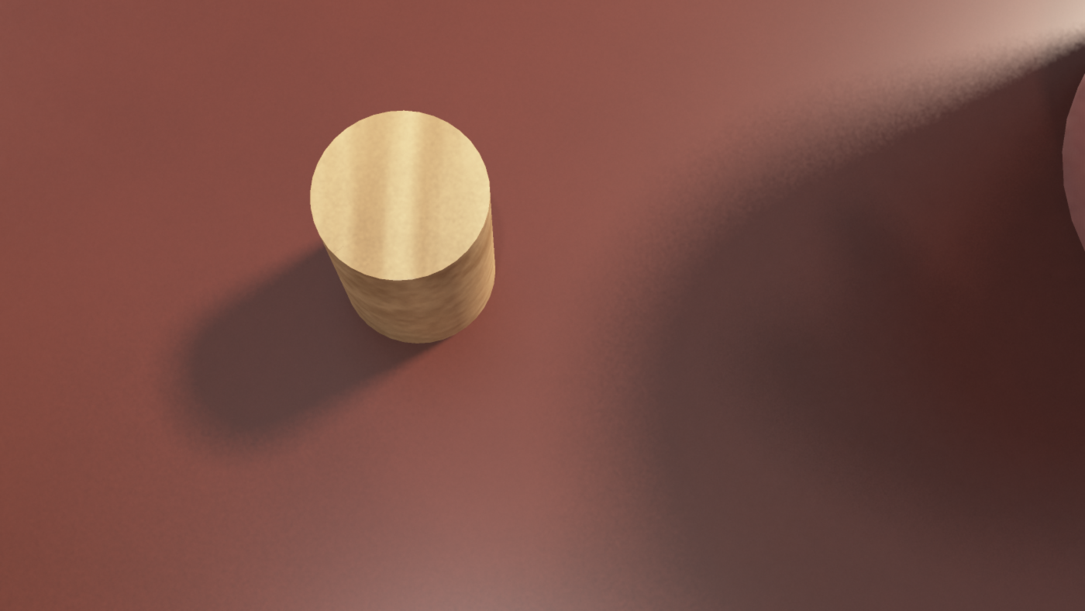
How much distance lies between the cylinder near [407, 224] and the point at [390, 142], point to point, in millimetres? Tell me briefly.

Somewhere around 13 millimetres.

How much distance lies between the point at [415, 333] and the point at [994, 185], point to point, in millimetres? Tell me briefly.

Somewhere around 108 millimetres.

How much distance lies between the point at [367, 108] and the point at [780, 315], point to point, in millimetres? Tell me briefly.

Somewhere around 83 millimetres.

